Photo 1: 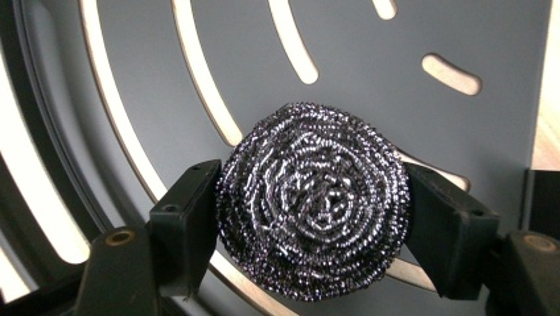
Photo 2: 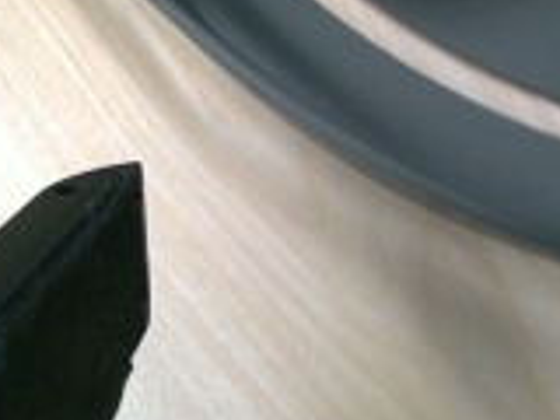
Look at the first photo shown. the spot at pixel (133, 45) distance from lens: 122 mm.
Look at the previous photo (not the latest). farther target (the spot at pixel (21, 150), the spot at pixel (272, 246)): The spot at pixel (21, 150).
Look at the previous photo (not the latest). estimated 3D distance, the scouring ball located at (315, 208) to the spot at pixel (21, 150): 137 mm.
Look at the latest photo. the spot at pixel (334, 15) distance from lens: 176 mm.
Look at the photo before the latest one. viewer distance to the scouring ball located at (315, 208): 67 mm.
